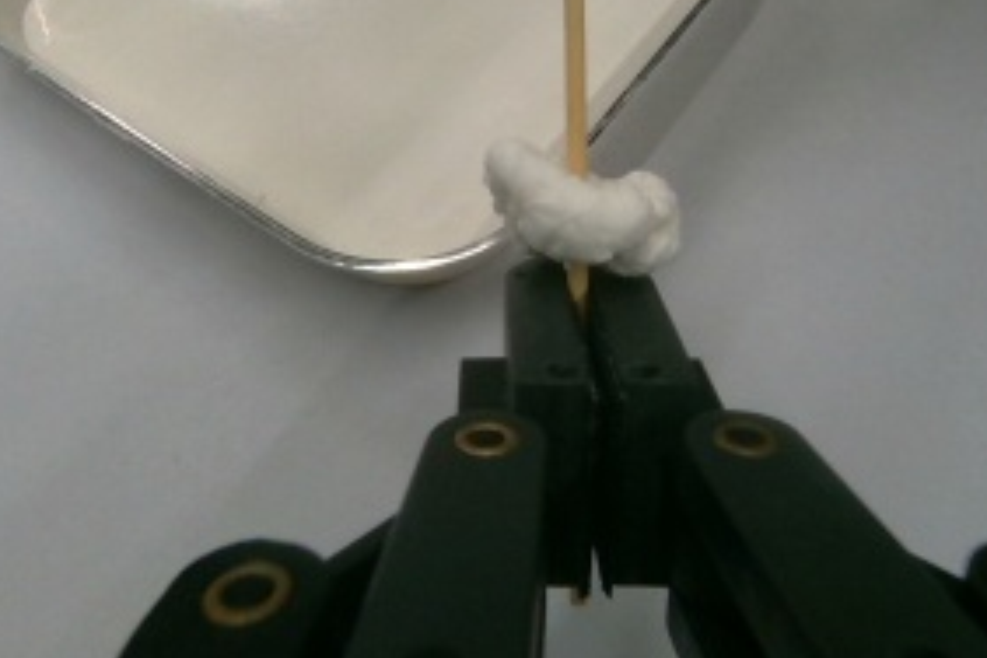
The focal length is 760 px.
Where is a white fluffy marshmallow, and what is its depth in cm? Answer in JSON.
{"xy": [582, 218], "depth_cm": 7.7}
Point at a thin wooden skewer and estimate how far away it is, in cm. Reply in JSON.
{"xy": [579, 278], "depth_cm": 8.8}
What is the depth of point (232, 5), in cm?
18.0
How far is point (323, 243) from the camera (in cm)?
14.7
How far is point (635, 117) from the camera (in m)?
0.16
